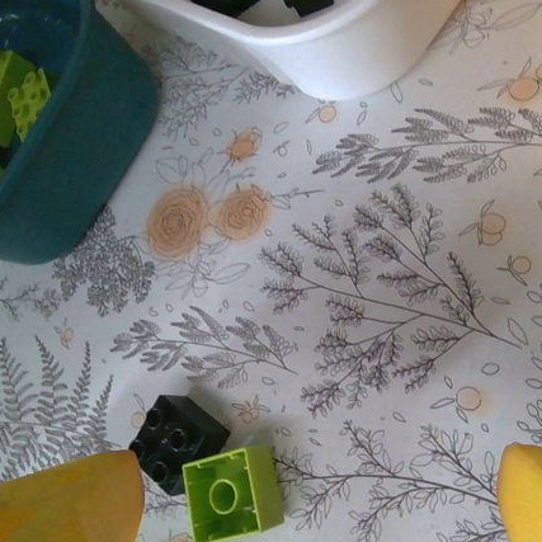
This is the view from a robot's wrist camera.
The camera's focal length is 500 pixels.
Would pulling the teal container at (92, 127) to the right bring it closer to the centre of the photo?
A) no
B) yes

B

Would the part of the white container at (354, 47) be in the half of this photo touching the neighbouring image if the neighbour went on the right?
A) no
B) yes

B

